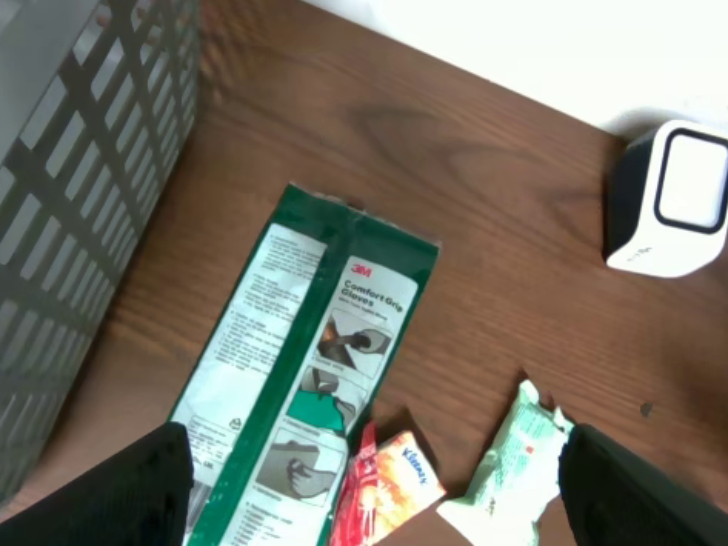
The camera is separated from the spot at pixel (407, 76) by 0.487m.
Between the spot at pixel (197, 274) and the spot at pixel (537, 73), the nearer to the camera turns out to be the spot at pixel (197, 274).
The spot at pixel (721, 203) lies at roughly 0.428m from the camera.
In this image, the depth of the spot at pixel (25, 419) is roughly 0.256m.
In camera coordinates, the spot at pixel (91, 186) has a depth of 0.226m.
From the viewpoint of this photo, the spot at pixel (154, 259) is 0.392m away.
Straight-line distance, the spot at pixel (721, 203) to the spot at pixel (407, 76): 0.306m.
